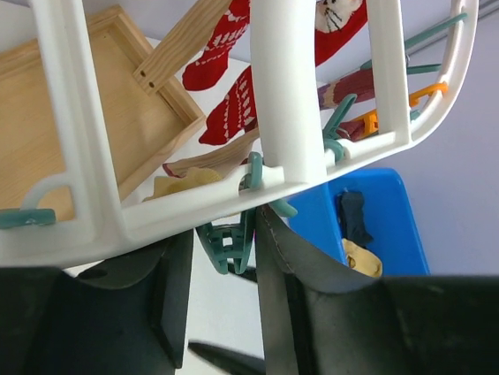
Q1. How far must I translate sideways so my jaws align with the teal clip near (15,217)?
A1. 0.053 metres to the left.

